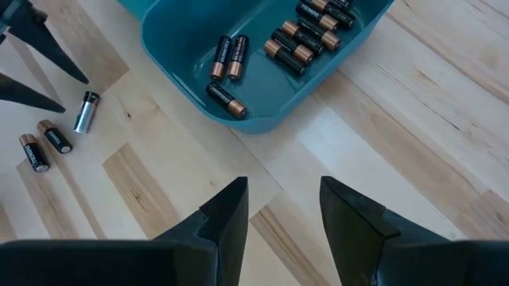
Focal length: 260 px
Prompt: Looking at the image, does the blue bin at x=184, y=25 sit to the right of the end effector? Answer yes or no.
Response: no

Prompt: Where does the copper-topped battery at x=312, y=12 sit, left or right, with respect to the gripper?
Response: right

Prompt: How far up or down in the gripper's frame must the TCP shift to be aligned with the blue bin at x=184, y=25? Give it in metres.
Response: up by 0.078 metres

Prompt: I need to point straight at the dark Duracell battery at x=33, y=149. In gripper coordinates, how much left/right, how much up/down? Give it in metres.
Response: left by 0.266 metres / down by 0.050 metres

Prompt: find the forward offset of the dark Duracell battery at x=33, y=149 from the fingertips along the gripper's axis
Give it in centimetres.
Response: 17.3 centimetres

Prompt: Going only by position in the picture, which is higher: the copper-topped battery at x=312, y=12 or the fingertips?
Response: the copper-topped battery at x=312, y=12

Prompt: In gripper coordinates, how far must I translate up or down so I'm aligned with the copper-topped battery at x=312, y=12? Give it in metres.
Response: up by 0.092 metres

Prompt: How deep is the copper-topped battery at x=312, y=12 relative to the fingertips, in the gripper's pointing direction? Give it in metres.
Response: 0.198 metres

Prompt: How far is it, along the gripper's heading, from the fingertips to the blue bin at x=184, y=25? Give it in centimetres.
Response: 17.5 centimetres

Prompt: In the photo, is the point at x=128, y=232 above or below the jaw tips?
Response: below

